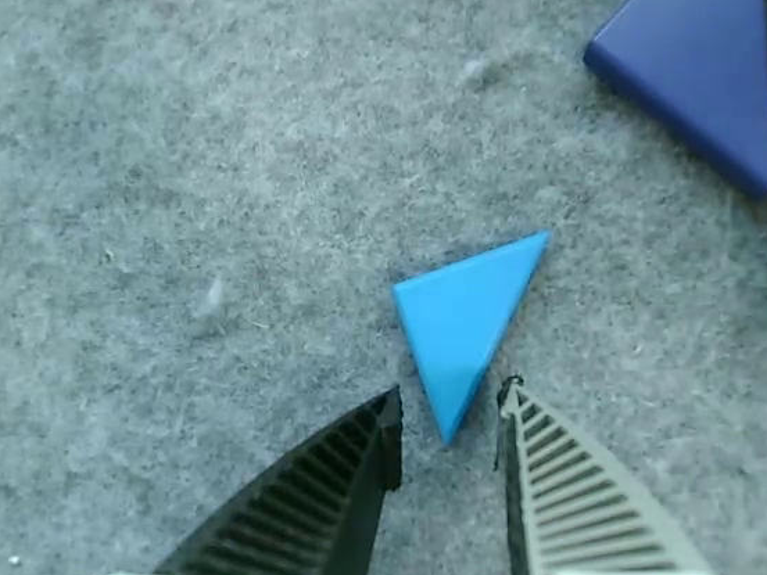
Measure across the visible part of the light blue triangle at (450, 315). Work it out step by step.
Physical size ≈ 2.5 cm
Endpoints: (392, 288), (500, 339)
Apparent size = √((500 - 392)² + (339 - 288)²) = 119 px
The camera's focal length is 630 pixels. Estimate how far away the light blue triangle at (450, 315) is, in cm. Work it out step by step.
Depth = focal length × physical size / apparent size = 630 × 2.5 / 119 = 13.2 cm
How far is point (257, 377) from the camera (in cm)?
14.1
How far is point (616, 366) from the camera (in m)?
0.130
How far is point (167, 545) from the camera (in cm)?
14.2
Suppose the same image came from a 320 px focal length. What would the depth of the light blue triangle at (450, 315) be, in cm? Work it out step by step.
Depth = focal length × physical size / apparent size = 320 × 2.5 / 119 = 6.7 cm
